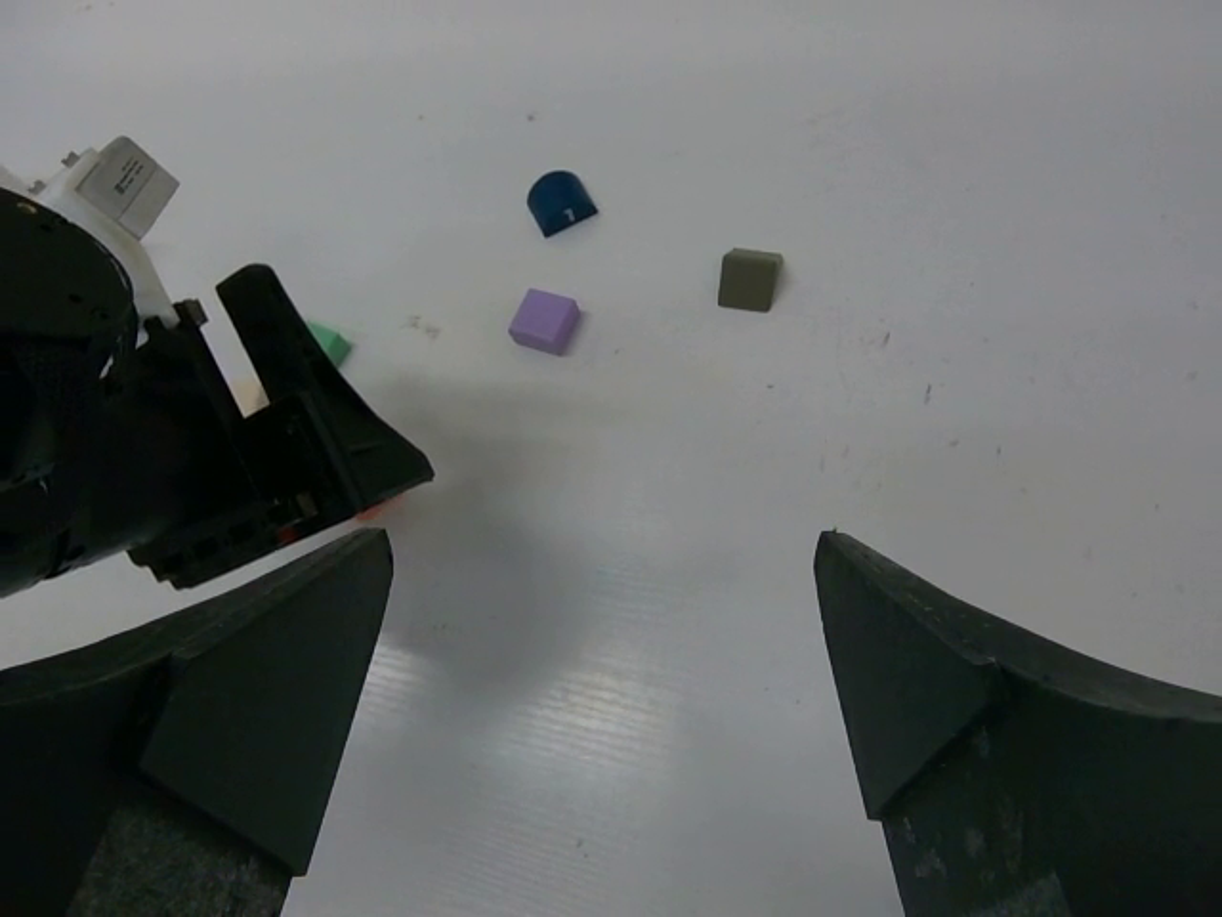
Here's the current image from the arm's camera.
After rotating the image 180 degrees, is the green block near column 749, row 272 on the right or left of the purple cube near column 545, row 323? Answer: Left.
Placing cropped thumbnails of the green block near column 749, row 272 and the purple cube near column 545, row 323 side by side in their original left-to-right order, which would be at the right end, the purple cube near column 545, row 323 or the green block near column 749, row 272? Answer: The green block.
